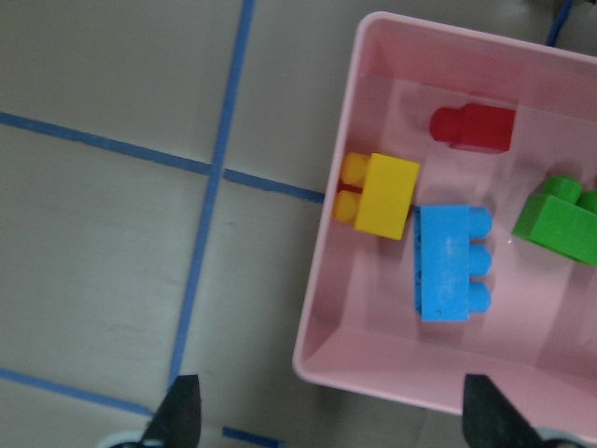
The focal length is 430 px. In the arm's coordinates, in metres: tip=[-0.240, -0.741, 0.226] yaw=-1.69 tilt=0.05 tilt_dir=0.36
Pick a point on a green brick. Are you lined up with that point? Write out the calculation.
Green brick: pixel (558, 218)
Where the gripper would land: (323, 273)
Error right in the image ≈ 0.184 m
Error up in the image ≈ 0.047 m
Image right, in the arm's axes = (cos(yaw), sin(yaw)) = (cos(-1.69), sin(-1.69)) = (-0.119, -0.993)
Image up, in the arm's axes = (-sin(yaw), cos(yaw)) = (0.993, -0.119)
Move = error right * image right + error up * image up = 0.184 * (-0.119, -0.993) + 0.047 * (0.993, -0.119) = (0.025, -0.188) m
Target = tip + move = (-0.240, -0.741) + (0.025, -0.188) = (-0.215, -0.929) m
Distance to move = sqrt(0.025^2 + (-0.188)^2) = 0.190 m
Lined up (within 0.02 m)? 0.190 >= 0.02, so no
